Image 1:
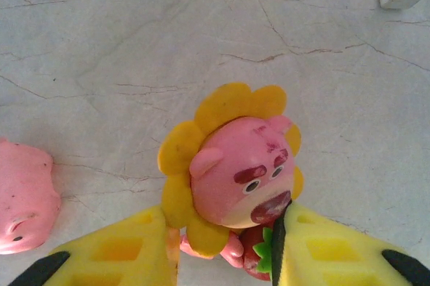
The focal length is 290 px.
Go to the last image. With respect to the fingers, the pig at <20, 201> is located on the left.
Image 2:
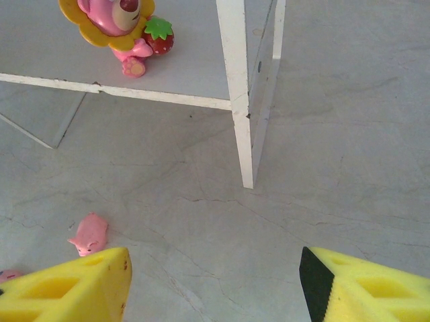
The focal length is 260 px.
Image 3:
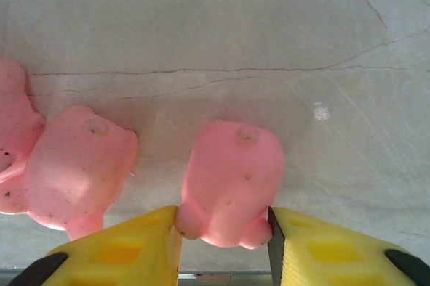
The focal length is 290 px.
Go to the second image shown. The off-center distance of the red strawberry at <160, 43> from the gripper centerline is 1.4 inches left.
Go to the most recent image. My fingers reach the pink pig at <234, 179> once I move 0.1 inches right, 0.8 inches up and 0.2 inches back.
